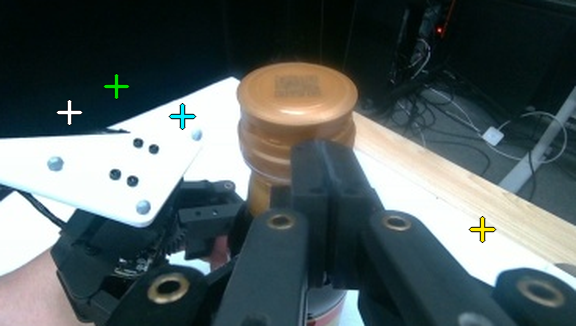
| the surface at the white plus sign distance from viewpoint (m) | 0.711 |
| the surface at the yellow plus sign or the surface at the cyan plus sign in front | surface at the yellow plus sign |
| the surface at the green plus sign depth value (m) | 0.761 |
